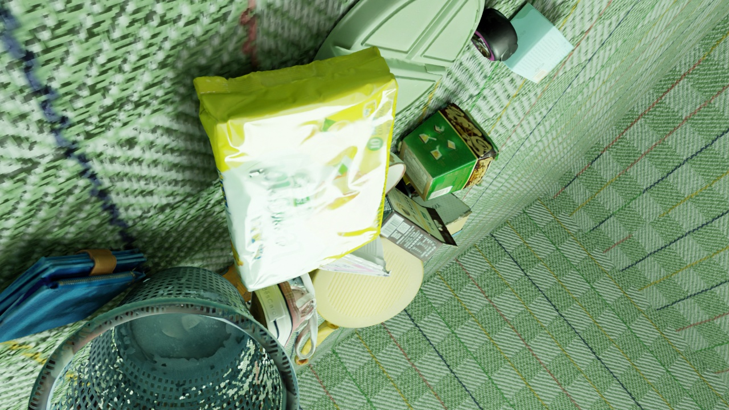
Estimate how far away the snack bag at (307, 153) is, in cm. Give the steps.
Endpoints: (288, 66), (324, 265)
Real size ≈ 18.7 cm
Size in the image = sqrt((324 - 288)^2 + (265 - 66)^2) = 202 px
Focal length ≈ 520 px
Distance = focal length * real size / size in the image = 520 * 18.7 / 202 = 48.1 cm
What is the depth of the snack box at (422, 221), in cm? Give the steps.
Endpoints: (384, 201), (456, 245)
Real size ≈ 12.7 cm
Size in the image = sqrt((456 - 384)^2 + (245 - 201)^2) = 84 px
Distance = focal length * real size / size in the image = 520 * 12.7 / 84 = 78.6 cm
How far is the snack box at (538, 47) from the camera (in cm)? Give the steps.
Endpoints: (509, 19), (556, 66)
Real size ≈ 9.3 cm
Size in the image = sqrt((556 - 509)^2 + (66 - 19)^2) = 66 px
Distance = focal length * real size / size in the image = 520 * 9.3 / 66 = 73.3 cm
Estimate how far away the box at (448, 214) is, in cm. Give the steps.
Endpoints: (415, 196), (455, 233)
Real size ≈ 10.0 cm
Size in the image = sqrt((455 - 415)^2 + (233 - 196)^2) = 54 px
Distance = focal length * real size / size in the image = 520 * 10.0 / 54 = 96.3 cm
